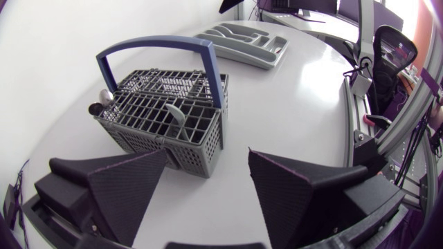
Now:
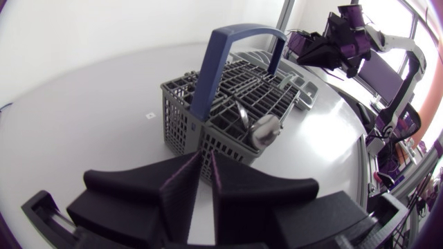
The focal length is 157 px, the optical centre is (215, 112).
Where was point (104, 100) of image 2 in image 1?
[94, 126]
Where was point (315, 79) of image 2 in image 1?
[289, 31]
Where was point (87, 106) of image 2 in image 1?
[84, 136]
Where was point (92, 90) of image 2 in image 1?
[84, 122]
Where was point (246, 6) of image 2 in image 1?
out of view
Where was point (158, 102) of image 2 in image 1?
hidden
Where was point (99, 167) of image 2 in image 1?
hidden
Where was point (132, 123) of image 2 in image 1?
hidden
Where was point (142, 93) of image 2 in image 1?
hidden
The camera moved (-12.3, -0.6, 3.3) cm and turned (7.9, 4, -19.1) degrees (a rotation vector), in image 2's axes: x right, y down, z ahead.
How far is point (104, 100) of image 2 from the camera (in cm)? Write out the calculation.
In image 1: (94, 126)
Lens distortion: too large to triangulate
Depth ~ 31.0 cm
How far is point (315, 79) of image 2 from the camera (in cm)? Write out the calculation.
In image 1: (289, 31)
Lens distortion: too large to triangulate
Depth ~ 83.6 cm
